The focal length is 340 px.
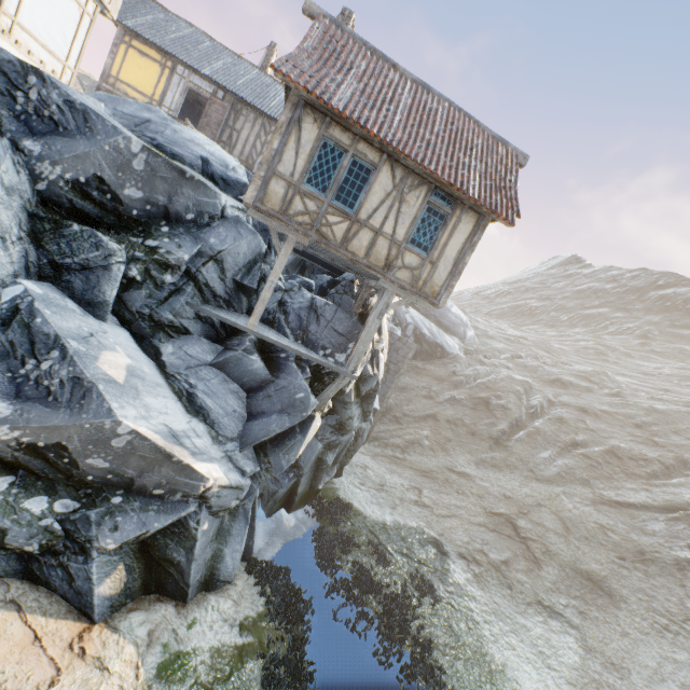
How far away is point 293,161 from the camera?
29.5 feet

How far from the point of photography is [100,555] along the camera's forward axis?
6836mm

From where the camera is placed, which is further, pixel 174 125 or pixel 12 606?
pixel 174 125

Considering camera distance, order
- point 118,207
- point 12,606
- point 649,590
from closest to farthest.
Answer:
point 12,606 → point 118,207 → point 649,590

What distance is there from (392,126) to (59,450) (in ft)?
34.6

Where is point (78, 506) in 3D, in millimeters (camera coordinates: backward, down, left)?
(-6891, 3219, 5329)

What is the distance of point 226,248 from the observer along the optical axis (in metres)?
9.82

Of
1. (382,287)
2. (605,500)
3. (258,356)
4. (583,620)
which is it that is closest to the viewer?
(258,356)

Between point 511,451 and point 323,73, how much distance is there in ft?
83.1

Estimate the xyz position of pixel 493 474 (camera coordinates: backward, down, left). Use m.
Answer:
(-22.73, 8.56, -9.77)

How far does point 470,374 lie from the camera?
34.1m

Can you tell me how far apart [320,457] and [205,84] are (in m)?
20.1

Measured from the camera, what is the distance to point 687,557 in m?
16.9

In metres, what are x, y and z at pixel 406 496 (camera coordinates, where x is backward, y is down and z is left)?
(-18.70, 8.21, -3.36)

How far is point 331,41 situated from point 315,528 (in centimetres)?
1675

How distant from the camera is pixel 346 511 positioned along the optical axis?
15.7 meters

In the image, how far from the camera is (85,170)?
7.09 meters

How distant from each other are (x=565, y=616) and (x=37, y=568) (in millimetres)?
17689

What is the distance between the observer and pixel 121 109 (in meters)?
9.55

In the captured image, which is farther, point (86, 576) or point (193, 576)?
point (193, 576)

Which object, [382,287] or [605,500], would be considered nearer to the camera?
[382,287]

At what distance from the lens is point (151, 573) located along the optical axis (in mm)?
8031

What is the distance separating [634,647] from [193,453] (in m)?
17.7
